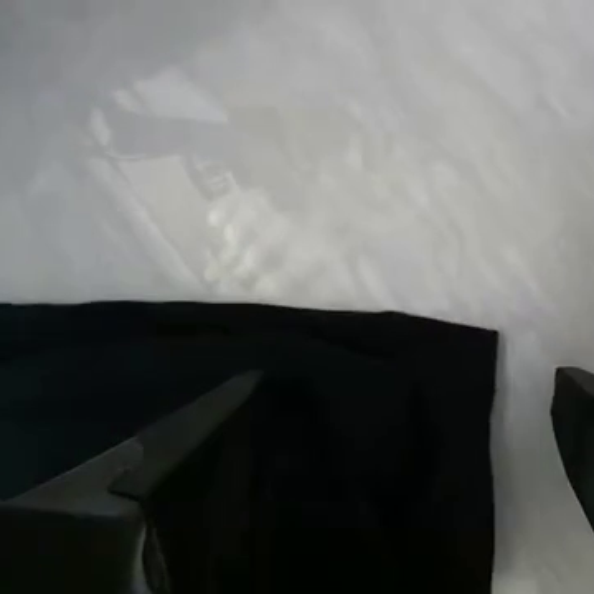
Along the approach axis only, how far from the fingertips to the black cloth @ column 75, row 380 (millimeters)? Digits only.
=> 40
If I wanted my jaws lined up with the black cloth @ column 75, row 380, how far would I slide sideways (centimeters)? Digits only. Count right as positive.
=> -9.3
